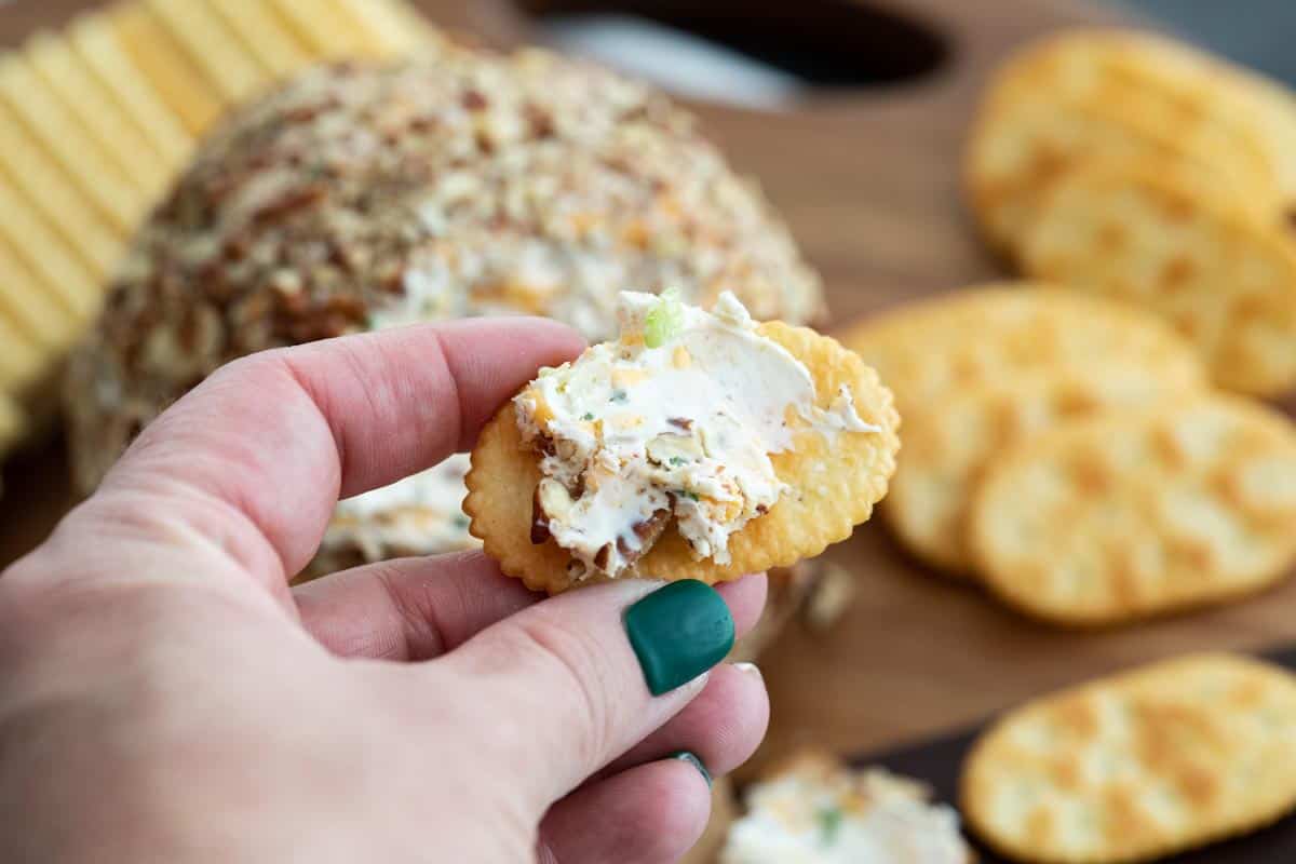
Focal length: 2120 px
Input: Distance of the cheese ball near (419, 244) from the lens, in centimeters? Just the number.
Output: 39.4
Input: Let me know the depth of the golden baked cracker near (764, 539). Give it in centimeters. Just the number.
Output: 28.0
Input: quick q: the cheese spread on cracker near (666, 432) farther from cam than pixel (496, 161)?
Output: no
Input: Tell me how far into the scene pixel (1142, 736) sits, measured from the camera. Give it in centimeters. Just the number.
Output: 41.8
